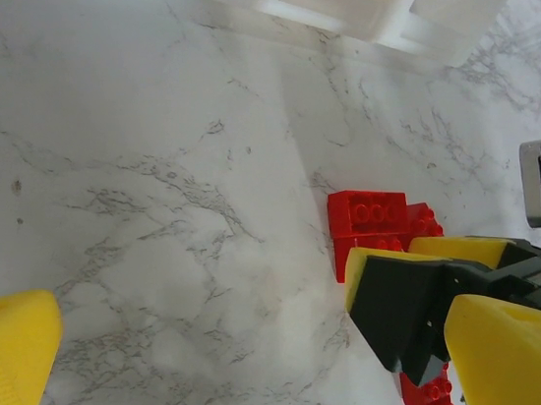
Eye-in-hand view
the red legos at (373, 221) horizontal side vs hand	Right.
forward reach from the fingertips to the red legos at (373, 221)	6.5 in.
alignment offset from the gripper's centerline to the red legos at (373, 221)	Right 3.4 in, down 3.2 in.
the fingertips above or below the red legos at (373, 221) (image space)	Below.
